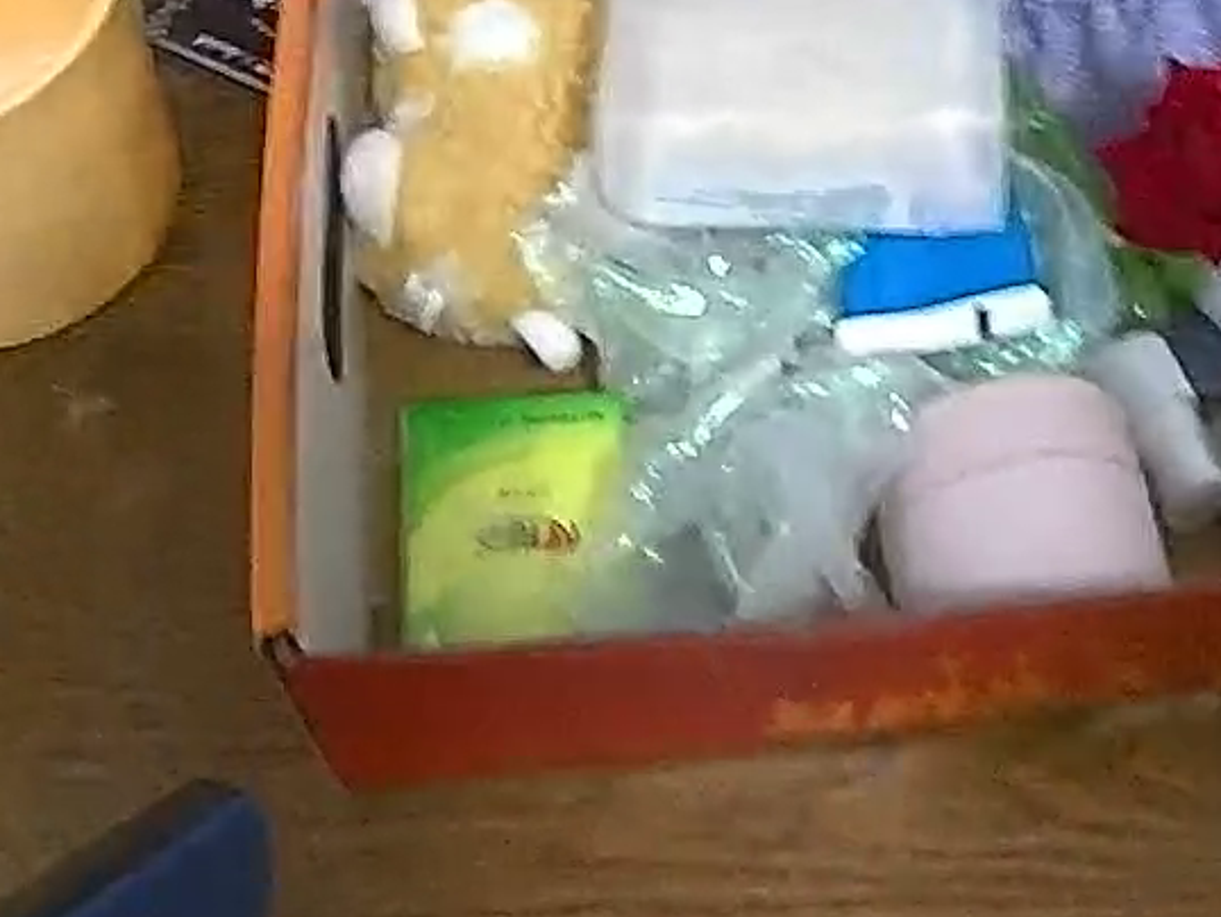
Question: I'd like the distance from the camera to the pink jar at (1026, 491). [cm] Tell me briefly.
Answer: Measured from the camera, the pink jar at (1026, 491) is 31.6cm away.

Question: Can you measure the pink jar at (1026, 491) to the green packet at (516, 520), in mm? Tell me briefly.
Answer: Going straight from the pink jar at (1026, 491) to the green packet at (516, 520) covers 103mm.

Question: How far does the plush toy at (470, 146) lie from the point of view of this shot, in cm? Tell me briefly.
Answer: The plush toy at (470, 146) has a depth from the camera of 35.3cm.

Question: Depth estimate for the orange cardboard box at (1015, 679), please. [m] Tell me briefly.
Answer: The z-distance from the camera to the orange cardboard box at (1015, 679) is 0.320m.

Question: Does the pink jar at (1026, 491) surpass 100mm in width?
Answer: no

